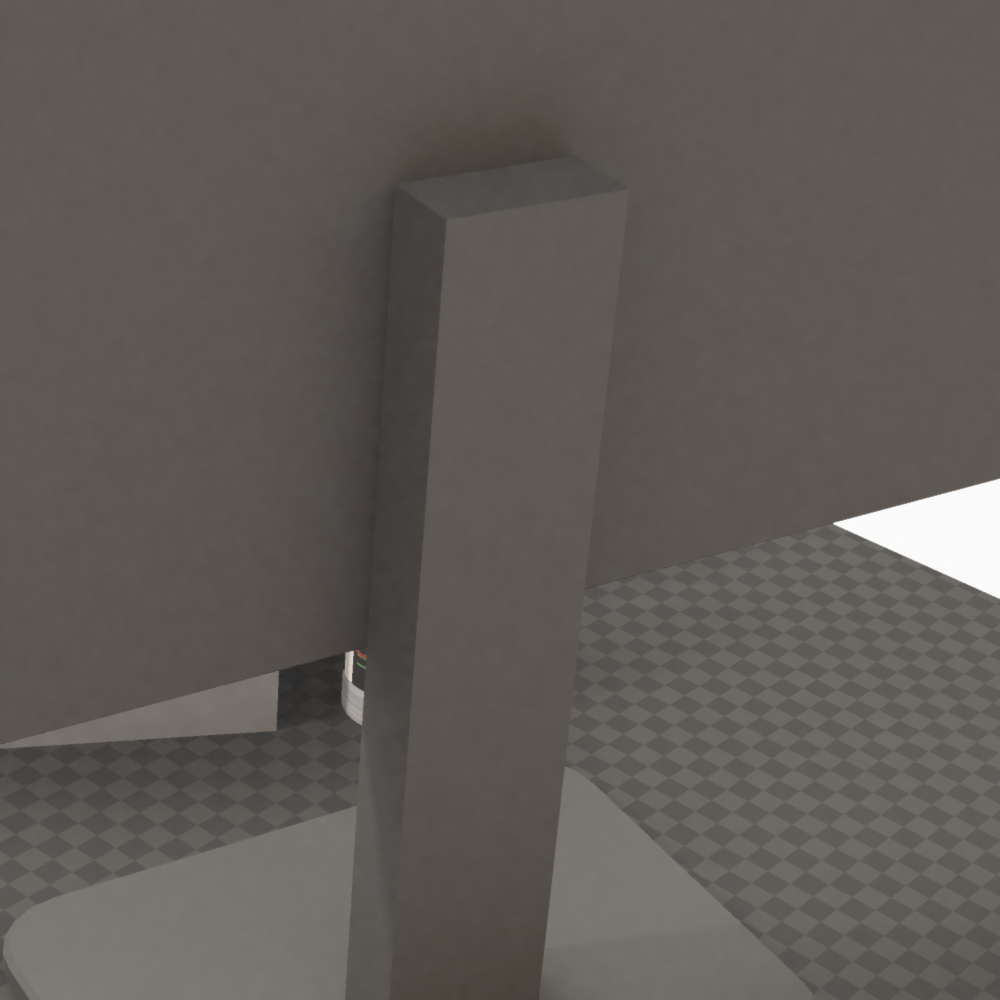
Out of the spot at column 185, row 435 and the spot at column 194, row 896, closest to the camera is the spot at column 185, row 435.
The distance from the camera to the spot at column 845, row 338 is 73 cm.
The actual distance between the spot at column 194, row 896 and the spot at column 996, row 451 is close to 30 cm.
